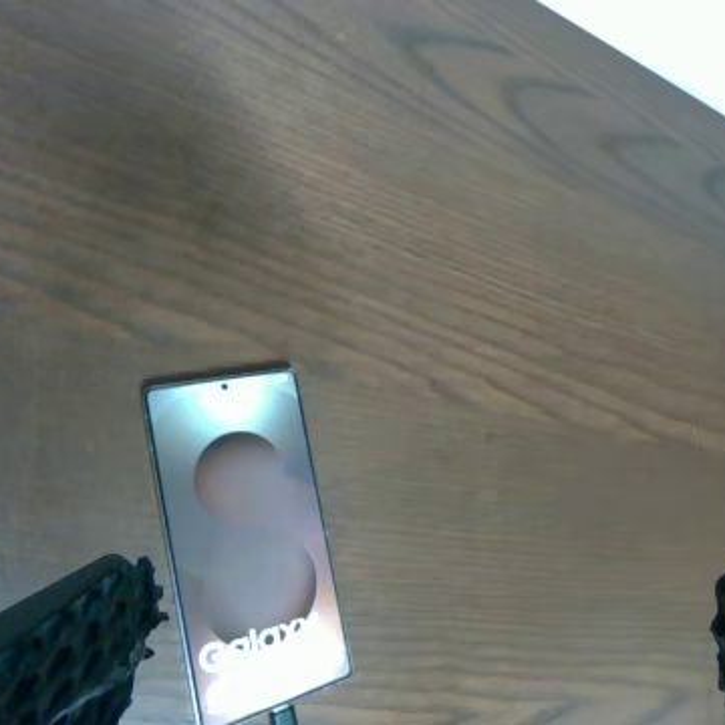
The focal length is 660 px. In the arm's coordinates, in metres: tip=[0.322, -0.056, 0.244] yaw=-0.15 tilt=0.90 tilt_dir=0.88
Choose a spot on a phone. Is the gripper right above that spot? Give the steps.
Phone: at (246, 542)
Spot straight below the gripper: (134, 562)
Error right in the image ≈ 0.050 m
Error up in the image ≈ 0.010 m
Image right, in the arm's axes = (cos(yaw), sin(yaw)) = (cos(-0.15), sin(-0.15)) = (0.989, -0.149)
Image up, in the arm's axes = (-sin(yaw), cos(yaw)) = (0.149, 0.989)
Move = error right · image right + error up · image up = 0.050 · (0.989, -0.149) + 0.010 · (0.149, 0.989) = (0.051, 0.002) m
Target = tip + move = (0.322, -0.056) + (0.051, 0.002) = (0.373, -0.054) m
Length of the move = √(0.051² + 0.002²) = 0.051 m
Lined up (within 0.02 m)? 0.051 ≥ 0.02, so no
